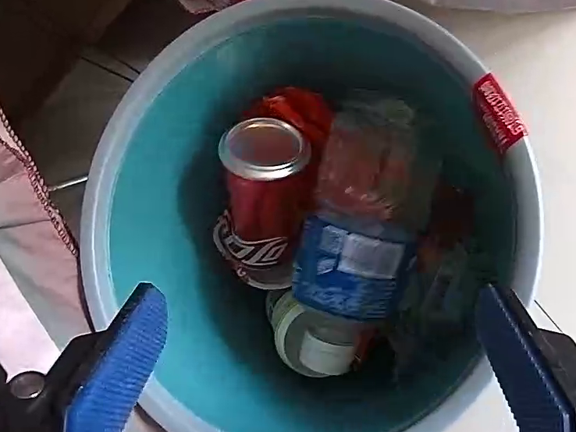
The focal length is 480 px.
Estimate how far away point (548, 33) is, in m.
0.621
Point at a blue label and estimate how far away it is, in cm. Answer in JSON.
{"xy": [349, 272], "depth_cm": 24.1}
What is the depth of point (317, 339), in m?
0.270
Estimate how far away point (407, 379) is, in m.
0.248
